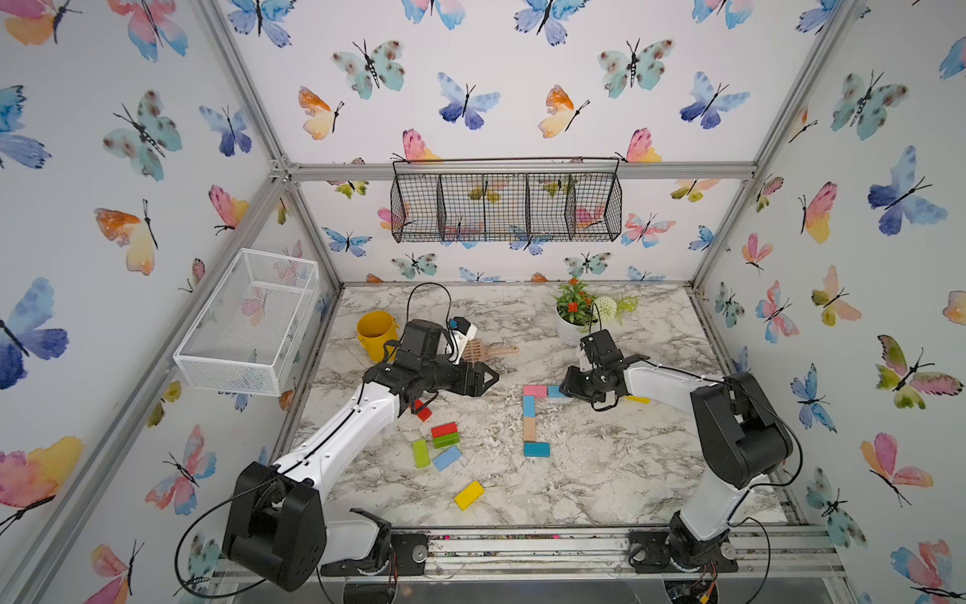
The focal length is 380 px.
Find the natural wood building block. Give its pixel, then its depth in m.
(530, 424), 0.923 m
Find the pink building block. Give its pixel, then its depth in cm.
(539, 391), 97.9 cm
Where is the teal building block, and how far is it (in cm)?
(532, 450), 89.6 cm
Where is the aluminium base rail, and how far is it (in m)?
(600, 554), 0.767 m
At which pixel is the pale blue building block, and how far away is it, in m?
(449, 457), 0.880 m
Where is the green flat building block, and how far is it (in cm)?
(448, 440), 88.7 cm
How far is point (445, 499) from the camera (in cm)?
82.4
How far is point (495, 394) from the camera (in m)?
0.99
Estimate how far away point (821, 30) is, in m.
0.74
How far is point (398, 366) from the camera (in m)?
0.65
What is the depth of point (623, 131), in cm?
90.9
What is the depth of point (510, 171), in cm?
93.4
